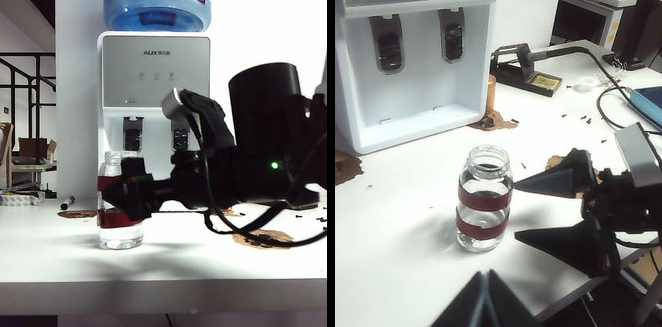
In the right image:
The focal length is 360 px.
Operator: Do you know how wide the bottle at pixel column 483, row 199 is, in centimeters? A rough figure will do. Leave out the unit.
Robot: 6
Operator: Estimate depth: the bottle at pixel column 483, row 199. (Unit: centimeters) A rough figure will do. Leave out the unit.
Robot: 39
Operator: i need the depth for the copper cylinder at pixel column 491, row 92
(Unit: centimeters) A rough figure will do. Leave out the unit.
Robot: 70
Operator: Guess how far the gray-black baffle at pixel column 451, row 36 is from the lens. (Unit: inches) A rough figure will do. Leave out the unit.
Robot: 22
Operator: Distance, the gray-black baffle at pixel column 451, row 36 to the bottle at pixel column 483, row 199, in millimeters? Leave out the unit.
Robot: 293
